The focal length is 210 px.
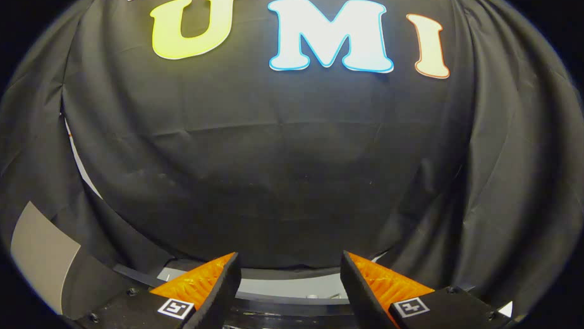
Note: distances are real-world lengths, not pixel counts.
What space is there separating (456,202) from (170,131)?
1.079 meters

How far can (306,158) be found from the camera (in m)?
0.660

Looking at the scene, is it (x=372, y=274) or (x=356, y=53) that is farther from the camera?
(x=356, y=53)

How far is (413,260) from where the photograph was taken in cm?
76.2

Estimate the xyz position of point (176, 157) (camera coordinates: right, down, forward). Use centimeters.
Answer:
(-41.0, -3.3, 65.8)

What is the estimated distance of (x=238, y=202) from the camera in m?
0.743

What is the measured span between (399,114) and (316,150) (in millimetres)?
307

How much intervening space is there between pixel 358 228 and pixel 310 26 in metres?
0.886

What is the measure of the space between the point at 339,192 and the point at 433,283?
0.659 metres

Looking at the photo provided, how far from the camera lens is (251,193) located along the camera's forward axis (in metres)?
0.723

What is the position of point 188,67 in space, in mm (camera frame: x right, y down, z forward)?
(-323, -356, 526)

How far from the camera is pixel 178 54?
0.498 m

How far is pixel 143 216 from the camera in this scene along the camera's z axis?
76.5cm

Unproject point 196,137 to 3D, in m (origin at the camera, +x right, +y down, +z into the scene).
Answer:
(-0.313, -0.105, 0.629)

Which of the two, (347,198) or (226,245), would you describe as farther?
(226,245)

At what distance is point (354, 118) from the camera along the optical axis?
1.960 ft

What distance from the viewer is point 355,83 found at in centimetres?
54.5

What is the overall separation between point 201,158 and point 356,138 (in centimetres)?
51.8

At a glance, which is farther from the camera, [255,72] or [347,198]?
[347,198]

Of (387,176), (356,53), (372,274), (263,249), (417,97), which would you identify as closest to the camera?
(372,274)

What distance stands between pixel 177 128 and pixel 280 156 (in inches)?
14.47

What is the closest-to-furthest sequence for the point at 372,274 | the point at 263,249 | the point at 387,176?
the point at 372,274 < the point at 387,176 < the point at 263,249

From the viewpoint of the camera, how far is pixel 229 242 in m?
0.851
